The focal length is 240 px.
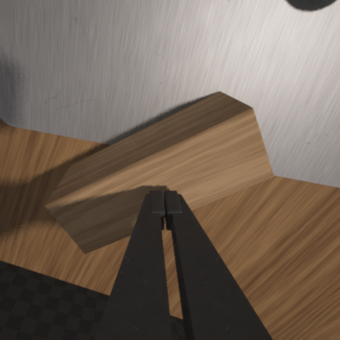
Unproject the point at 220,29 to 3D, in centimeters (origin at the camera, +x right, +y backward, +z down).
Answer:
(3.3, -16.2, -9.2)

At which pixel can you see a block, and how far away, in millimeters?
(163, 159), 131 millimeters

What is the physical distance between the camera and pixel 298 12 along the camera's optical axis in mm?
163

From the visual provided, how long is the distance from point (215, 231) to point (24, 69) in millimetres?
209

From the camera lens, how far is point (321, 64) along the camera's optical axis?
0.585 feet

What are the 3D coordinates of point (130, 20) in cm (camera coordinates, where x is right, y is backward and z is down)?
(-2.6, -15.3, -9.6)

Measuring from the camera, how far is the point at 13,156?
18.5cm

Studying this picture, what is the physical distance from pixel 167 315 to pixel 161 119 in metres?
0.140

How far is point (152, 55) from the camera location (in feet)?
0.537

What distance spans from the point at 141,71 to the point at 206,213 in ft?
0.444

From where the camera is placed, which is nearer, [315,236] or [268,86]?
[268,86]

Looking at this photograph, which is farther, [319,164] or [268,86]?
[319,164]

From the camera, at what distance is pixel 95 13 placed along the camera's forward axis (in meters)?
0.150

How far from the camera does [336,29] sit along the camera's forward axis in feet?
0.557

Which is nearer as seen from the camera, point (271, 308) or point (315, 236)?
point (315, 236)

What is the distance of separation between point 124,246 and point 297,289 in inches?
7.98

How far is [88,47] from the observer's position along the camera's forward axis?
15.7 centimetres

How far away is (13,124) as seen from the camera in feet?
0.569
